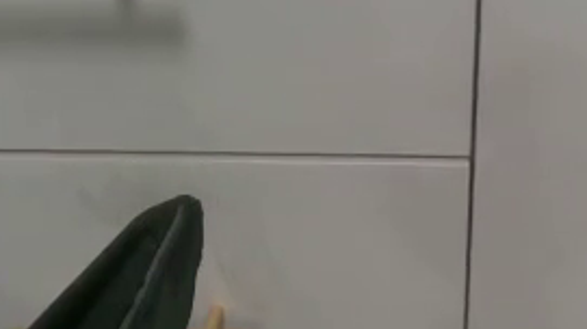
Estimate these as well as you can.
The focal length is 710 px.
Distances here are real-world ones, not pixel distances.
How far is point column 20, row 165 located from point column 304, row 135?
Answer:
14.0 cm
So how far is point column 549, row 230 from point column 198, row 124?
Answer:
17.4 cm
How much distance lies between point column 219, row 128 and point column 310, row 135, point to point?
Answer:
4.1 cm
Range to point column 20, row 165?
Answer:
36.6 cm
Is point column 310, row 135 nearer than 70 cm to the camera or not?
Answer:
Yes
From the camera, how far is point column 198, row 124?
Answer:
33.2 cm
Please tell me the depth of point column 263, row 63 as seen from the camera.
Answer:
30.6 cm
